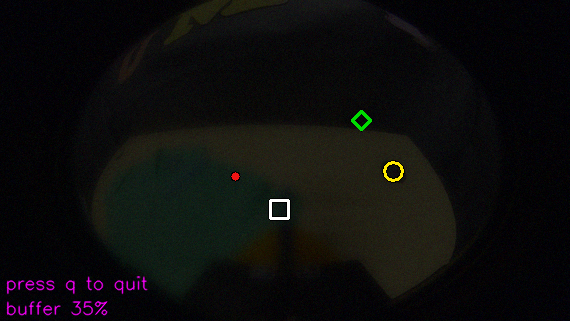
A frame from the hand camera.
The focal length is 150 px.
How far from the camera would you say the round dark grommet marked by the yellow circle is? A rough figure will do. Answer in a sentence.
The distance between the camera and the round dark grommet marked by the yellow circle comes out to 195 mm.

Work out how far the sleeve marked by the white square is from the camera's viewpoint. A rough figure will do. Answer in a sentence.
The estimated depth of the sleeve marked by the white square from the camera is 164 mm.

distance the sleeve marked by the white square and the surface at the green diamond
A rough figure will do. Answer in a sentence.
A straight line from the sleeve marked by the white square to the surface at the green diamond would be 285 mm long.

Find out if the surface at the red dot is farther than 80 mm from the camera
Yes

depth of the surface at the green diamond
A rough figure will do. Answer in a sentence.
The surface at the green diamond has a depth from the camera of 284 mm.

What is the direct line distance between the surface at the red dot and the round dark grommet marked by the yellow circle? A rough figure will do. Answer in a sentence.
A string stretched from the surface at the red dot to the round dark grommet marked by the yellow circle would measure 261 mm.

